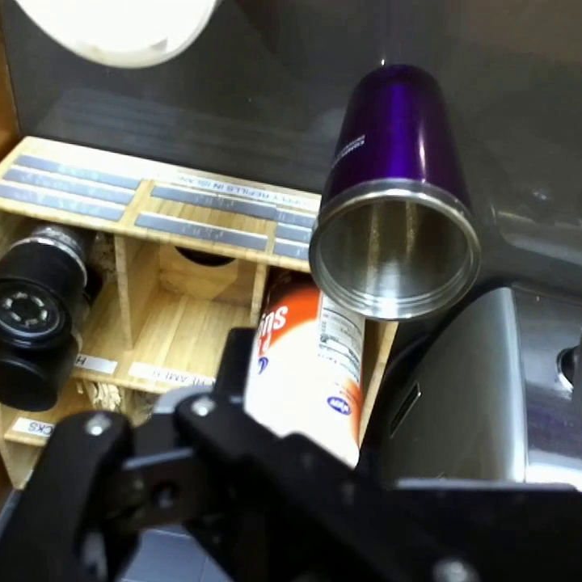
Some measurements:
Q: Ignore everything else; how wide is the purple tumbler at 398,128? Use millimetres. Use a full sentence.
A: A gripper closing on the purple tumbler at 398,128 needs an opening of about 74 millimetres.
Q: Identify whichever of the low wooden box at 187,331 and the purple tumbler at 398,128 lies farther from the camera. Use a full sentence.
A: Checking the low wooden box at 187,331 against the purple tumbler at 398,128, the farther from the camera turns out to be the low wooden box.
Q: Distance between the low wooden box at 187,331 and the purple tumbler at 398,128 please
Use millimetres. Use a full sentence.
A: Going straight from the low wooden box at 187,331 to the purple tumbler at 398,128 covers 268 millimetres.
